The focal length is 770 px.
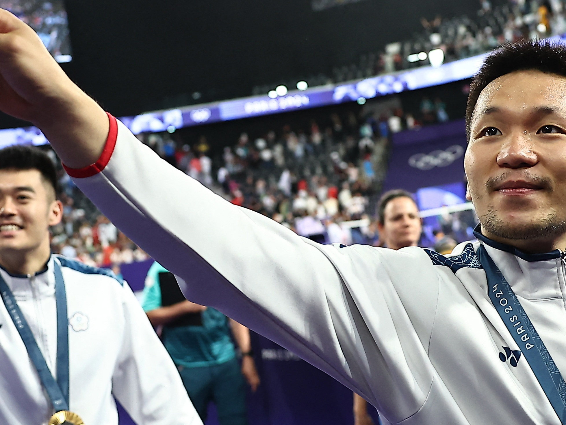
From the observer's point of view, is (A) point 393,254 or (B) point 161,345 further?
(B) point 161,345

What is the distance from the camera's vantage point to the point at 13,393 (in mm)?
2326

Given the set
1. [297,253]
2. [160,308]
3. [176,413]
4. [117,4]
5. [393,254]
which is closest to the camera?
[297,253]

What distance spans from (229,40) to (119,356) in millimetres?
21433

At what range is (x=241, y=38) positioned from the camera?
23.5 meters

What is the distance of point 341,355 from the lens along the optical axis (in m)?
1.18

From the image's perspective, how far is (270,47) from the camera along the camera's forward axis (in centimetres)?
2401

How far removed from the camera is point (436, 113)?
23254 mm

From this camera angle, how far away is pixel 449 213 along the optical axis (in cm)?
1492

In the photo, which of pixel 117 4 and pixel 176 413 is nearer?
pixel 176 413

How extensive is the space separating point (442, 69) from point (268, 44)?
5.38 m

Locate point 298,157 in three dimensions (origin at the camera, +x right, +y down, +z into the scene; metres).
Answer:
(0.46, -1.62, 22.84)

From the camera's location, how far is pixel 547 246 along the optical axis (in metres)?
1.36

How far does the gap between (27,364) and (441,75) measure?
21.6 metres

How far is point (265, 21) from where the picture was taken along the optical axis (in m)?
23.7

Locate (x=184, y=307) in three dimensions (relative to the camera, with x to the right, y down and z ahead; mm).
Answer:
(-609, 580, 4767)

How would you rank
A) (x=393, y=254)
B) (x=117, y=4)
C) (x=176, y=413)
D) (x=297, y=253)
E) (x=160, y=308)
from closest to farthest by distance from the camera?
(x=297, y=253) → (x=393, y=254) → (x=176, y=413) → (x=160, y=308) → (x=117, y=4)

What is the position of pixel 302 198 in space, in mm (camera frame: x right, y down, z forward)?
(510, -384, 20660)

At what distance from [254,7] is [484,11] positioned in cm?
686

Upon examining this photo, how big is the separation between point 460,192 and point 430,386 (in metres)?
18.0

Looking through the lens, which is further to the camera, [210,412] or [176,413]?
[210,412]

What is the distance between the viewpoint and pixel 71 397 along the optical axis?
2361 millimetres

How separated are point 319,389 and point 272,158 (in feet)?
60.5
